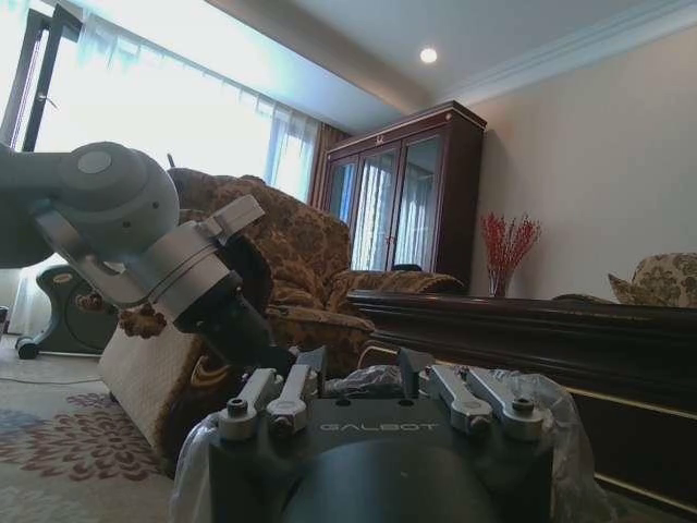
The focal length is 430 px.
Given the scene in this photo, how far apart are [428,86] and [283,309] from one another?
315.4cm

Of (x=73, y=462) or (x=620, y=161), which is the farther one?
(x=620, y=161)

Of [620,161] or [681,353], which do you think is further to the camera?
[620,161]

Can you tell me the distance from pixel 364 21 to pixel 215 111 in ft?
4.807

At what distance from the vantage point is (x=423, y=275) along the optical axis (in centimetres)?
168.2

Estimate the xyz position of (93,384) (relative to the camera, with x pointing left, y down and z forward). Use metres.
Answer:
(1.105, 0.524, 1.872)

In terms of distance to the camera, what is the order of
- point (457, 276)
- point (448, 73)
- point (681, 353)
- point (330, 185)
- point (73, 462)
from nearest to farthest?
point (681, 353) < point (73, 462) < point (457, 276) < point (448, 73) < point (330, 185)

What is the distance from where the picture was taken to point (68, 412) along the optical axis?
4.681 feet

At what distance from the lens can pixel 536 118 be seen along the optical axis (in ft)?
9.818

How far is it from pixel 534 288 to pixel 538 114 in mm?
1235

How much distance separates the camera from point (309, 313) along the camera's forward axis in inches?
49.92

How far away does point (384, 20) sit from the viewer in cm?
297.0

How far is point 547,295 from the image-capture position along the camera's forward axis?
8.754ft

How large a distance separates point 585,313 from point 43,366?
7.930ft

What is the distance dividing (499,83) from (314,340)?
2959mm

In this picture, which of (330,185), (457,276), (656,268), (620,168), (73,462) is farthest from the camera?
(330,185)

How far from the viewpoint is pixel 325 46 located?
3254 millimetres

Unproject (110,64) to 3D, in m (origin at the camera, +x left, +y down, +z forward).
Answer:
(1.740, -1.501, 3.160)

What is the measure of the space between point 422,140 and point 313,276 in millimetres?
1847

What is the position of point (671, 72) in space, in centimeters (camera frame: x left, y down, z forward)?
(-184.7, -108.9, 238.6)

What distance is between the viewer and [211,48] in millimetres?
3221

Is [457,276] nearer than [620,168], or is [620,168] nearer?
[620,168]

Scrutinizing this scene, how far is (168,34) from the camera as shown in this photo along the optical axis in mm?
3126
